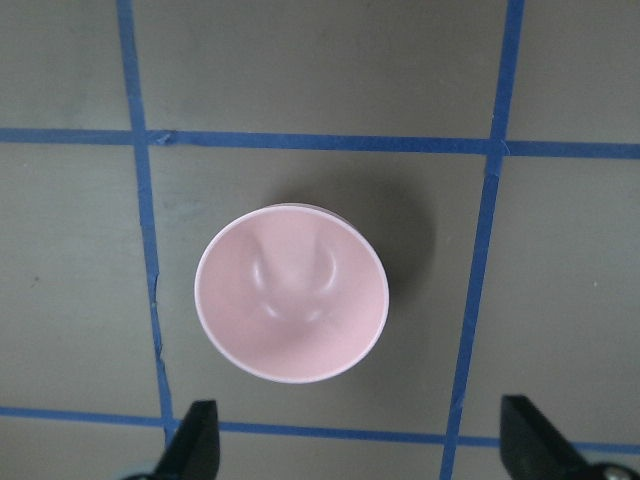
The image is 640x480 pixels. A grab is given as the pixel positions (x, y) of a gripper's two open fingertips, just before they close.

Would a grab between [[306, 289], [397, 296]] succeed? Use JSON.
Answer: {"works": true}

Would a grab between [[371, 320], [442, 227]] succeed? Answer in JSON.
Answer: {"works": false, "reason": "finger_hits_object"}

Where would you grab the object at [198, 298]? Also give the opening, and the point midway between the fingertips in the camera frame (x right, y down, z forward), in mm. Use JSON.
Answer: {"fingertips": [[293, 279], [397, 308]], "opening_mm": 73, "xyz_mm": [16, 35, 312]}

